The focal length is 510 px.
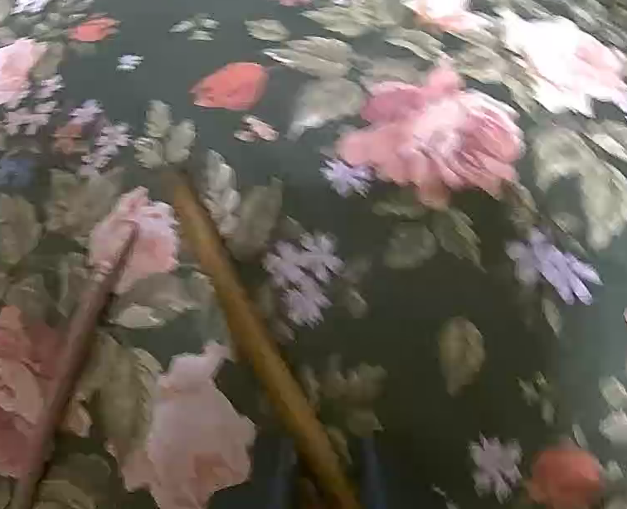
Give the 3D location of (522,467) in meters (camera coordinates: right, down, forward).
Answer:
(0.055, 0.054, 0.116)

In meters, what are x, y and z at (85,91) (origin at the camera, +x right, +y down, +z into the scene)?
(-0.095, -0.072, 0.195)

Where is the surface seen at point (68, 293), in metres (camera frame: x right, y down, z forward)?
(-0.083, 0.011, 0.159)

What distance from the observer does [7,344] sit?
0.505 ft

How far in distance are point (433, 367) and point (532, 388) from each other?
0.028 m

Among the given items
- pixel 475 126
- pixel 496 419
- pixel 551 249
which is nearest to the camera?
pixel 496 419

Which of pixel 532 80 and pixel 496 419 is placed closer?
pixel 496 419

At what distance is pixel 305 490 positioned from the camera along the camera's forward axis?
120 millimetres

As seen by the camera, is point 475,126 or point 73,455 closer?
point 73,455

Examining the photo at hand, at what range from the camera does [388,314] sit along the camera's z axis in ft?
0.455

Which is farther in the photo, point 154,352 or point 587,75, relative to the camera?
point 587,75

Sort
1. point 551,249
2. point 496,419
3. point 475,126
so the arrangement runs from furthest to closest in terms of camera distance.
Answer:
point 475,126 → point 551,249 → point 496,419

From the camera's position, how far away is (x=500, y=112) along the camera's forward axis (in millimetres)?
170

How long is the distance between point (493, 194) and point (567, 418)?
72mm

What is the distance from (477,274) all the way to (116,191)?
0.406 feet

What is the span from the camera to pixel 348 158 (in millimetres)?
166

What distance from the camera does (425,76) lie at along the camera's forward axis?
17.9cm

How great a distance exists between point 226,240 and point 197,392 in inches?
1.86

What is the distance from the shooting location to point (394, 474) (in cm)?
9.3

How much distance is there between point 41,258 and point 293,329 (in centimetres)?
9.8

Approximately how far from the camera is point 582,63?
18.0 centimetres

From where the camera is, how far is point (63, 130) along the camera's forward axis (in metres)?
0.188

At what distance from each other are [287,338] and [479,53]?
133 mm
